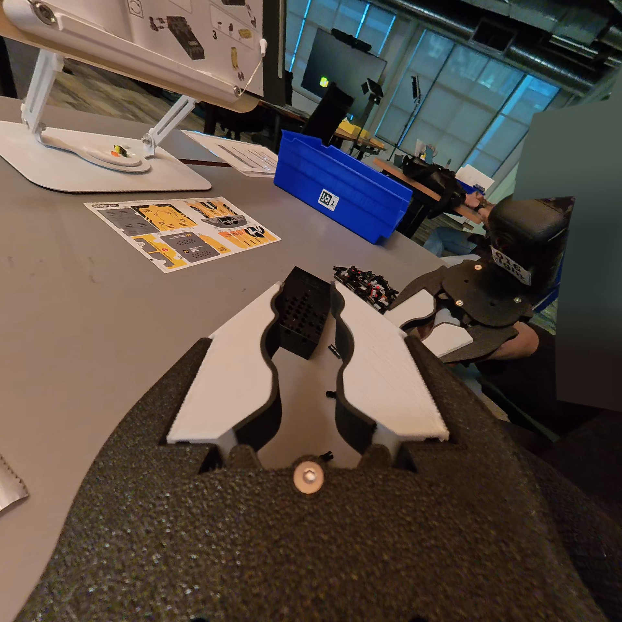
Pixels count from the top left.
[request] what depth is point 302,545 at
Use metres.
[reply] Around 0.043 metres.
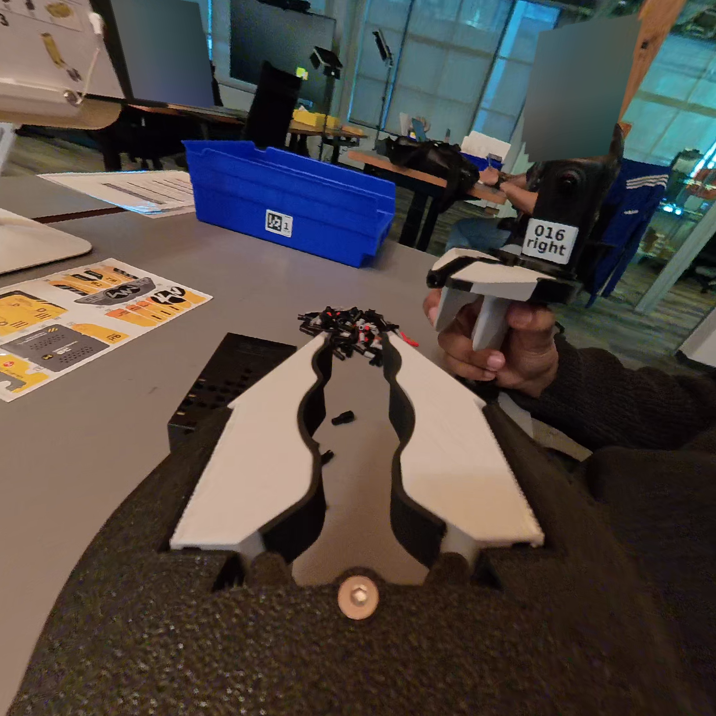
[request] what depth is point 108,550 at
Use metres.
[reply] Around 0.060 metres.
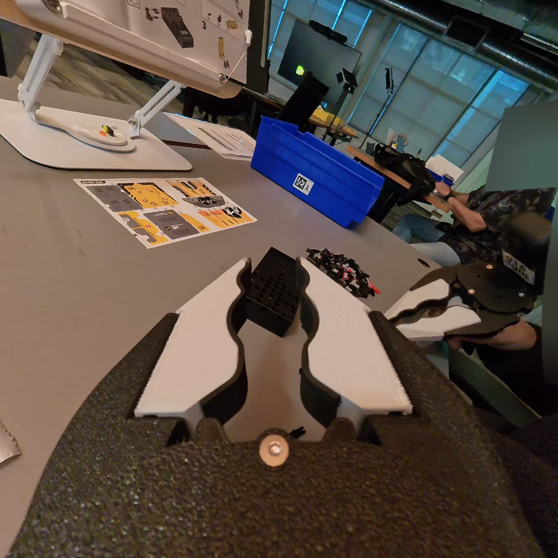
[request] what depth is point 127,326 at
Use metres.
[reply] Around 0.185 metres.
